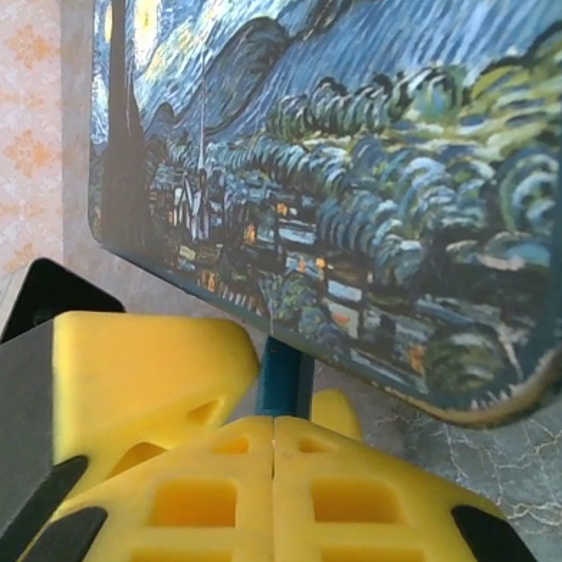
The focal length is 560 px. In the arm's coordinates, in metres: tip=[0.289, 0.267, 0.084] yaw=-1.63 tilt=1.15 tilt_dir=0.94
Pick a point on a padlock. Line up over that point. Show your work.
Padlock: at (283, 383)
Where the gripper would land: (546, 398)
Gap right in the picture: about -0.007 m
Gap up in the picture: about 0.009 m
Picture right, in the arm's axes = (cos(yaw), sin(yaw)) = (cos(-1.63), sin(-1.63)) = (-0.059, -0.998)
Picture up, in the arm's axes = (-sin(yaw), cos(yaw)) = (0.998, -0.059)
Move = gap right * picture right + gap up * picture up = -0.007 * (-0.059, -0.998) + 0.009 * (0.998, -0.059) = (0.009, 0.006) m
New position = tip + move = (0.289, 0.267) + (0.009, 0.006) = (0.298, 0.273) m
Length of the move = sqrt(0.009^2 + 0.006^2) = 0.011 m
Lined up already (within 0.02 m)? 0.011 < 0.02, so yes
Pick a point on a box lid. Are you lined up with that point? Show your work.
Box lid: at (357, 137)
Where the gripper would land: (546, 398)
Gap right in the picture: about 0.031 m (measured in the arm's xy plane; from this camera angle, the point appears left of the landing spot)
Gap up in the picture: about 0.044 m
Picture right, in the arm's axes = (cos(yaw), sin(yaw)) = (cos(-1.63), sin(-1.63)) = (-0.059, -0.998)
Picture up, in the arm's axes = (-sin(yaw), cos(yaw)) = (0.998, -0.059)
Move = gap right * picture right + gap up * picture up = 0.031 * (-0.059, -0.998) + 0.044 * (0.998, -0.059) = (0.042, -0.034) m
New position = tip + move = (0.289, 0.267) + (0.042, -0.034) = (0.331, 0.233) m
Length of the move = sqrt(0.042^2 + (-0.034)^2) = 0.054 m
Lined up (within 0.02 m)? 0.054 >= 0.02, so no
